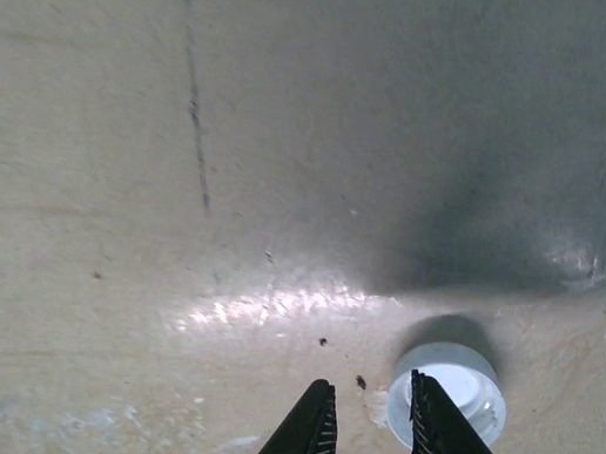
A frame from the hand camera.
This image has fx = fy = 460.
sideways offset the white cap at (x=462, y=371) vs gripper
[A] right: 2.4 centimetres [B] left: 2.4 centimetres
[A]

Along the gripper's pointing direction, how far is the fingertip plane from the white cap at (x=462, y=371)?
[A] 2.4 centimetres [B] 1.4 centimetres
[A]

